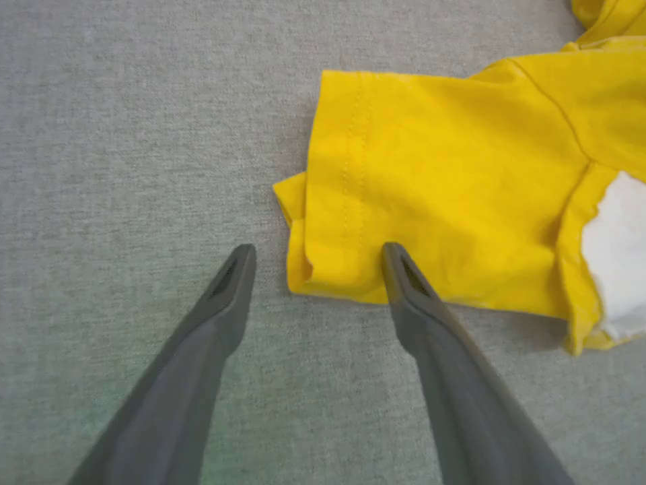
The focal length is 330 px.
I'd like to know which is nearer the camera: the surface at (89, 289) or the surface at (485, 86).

The surface at (89, 289)

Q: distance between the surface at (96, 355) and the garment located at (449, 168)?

13.1 centimetres

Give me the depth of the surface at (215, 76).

12.7 centimetres

